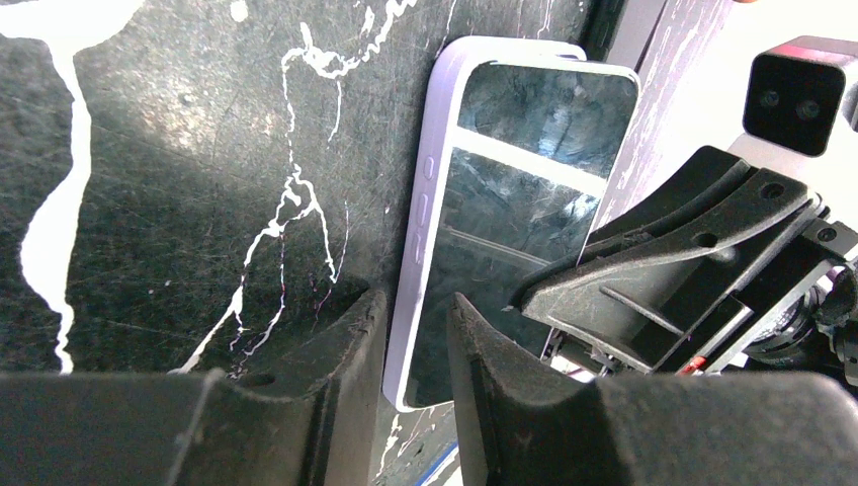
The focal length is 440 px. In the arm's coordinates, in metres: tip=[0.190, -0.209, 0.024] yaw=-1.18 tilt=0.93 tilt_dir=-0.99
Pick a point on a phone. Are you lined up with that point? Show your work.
Phone: at (528, 111)
Spot straight below the gripper: (409, 296)
Offset right in the picture: about 0.041 m
Offset up in the picture: about 0.055 m
Picture right, in the arm's axes = (cos(yaw), sin(yaw)) = (cos(-1.18), sin(-1.18)) = (0.381, -0.925)
Picture up, in the arm's axes = (-sin(yaw), cos(yaw)) = (0.925, 0.381)
Move = offset right * picture right + offset up * picture up = 0.041 * (0.381, -0.925) + 0.055 * (0.925, 0.381) = (0.066, -0.017) m
Target = tip + move = (0.190, -0.209) + (0.066, -0.017) = (0.256, -0.226) m
Distance to move = sqrt(0.066^2 + (-0.017)^2) = 0.068 m
Lined up (within 0.02 m)? 0.068 >= 0.02, so no
